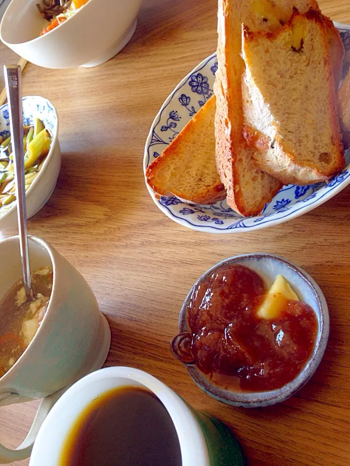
Looking at this picture, how long is the sliced bread located at [293, 101]? Answer in a sentence. From one end to the other, the sliced bread located at [293, 101] is roughly 4 in.
For the green vegetable located at [35, 149] and the speckled ceramic dish located at [269, 276], which is farther from the camera? Answer in a sentence. Checking the green vegetable located at [35, 149] against the speckled ceramic dish located at [269, 276], the farther from the camera turns out to be the green vegetable.
Looking at the picture, what's the actual width of the speckled ceramic dish located at [269, 276]? Answer in a sentence. The real width of the speckled ceramic dish located at [269, 276] is roughly 3 in.
Let's figure out how wide the red jam located at [247, 333] is. Answer in a sentence. The red jam located at [247, 333] has a width of 3 in.
